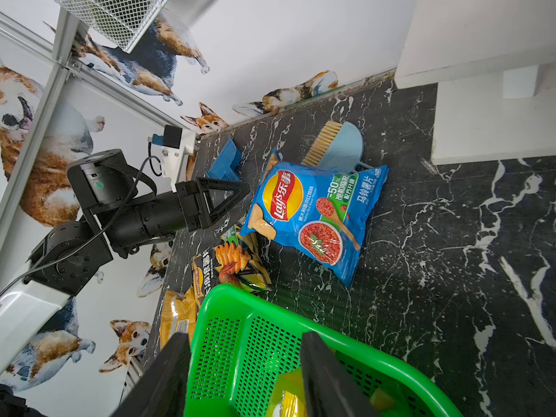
Input: What is the green basket at (x=374, y=353)'s position relative to the fingertips, in the tool frame?
Options: right: 5.0 in / down: 5.4 in / forward: 3.5 in | right: 5.0 in / up: 5.4 in / forward: 3.5 in | left: 5.0 in / down: 5.4 in / forward: 3.5 in | left: 5.0 in / up: 5.4 in / forward: 3.5 in
Output: right: 5.0 in / down: 5.4 in / forward: 3.5 in
